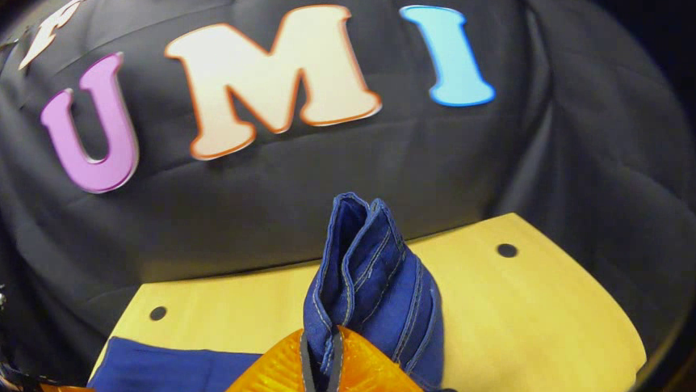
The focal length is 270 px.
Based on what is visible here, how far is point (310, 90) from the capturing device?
416 millimetres

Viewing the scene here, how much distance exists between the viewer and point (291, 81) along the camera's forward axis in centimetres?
40.1

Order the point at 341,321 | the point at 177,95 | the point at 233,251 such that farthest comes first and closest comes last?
the point at 233,251 → the point at 177,95 → the point at 341,321

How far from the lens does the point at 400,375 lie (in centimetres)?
7.8

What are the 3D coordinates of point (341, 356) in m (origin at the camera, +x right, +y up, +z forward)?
(-0.001, -0.080, 0.094)

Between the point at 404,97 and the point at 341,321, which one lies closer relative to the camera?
the point at 341,321

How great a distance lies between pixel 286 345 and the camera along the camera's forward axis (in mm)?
104

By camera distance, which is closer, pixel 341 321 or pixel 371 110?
pixel 341 321

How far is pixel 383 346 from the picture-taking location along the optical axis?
0.447ft

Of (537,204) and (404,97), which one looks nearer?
(404,97)

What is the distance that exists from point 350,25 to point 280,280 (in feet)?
2.015

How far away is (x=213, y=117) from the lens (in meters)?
0.388

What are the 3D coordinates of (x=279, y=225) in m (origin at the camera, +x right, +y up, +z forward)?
(-0.140, -0.067, 0.520)

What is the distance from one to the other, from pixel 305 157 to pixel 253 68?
209 millimetres

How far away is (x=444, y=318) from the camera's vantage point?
385 millimetres

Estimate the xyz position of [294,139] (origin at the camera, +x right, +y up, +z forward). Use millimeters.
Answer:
(-93, 115, 447)

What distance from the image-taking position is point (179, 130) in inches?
15.07

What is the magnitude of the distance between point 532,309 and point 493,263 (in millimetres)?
164

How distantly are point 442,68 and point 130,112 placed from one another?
61.7 cm

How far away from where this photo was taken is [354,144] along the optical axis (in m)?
0.481

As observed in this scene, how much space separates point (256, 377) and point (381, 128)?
1.572 ft

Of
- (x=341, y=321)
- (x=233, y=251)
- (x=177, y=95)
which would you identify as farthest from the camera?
(x=233, y=251)

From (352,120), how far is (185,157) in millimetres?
317
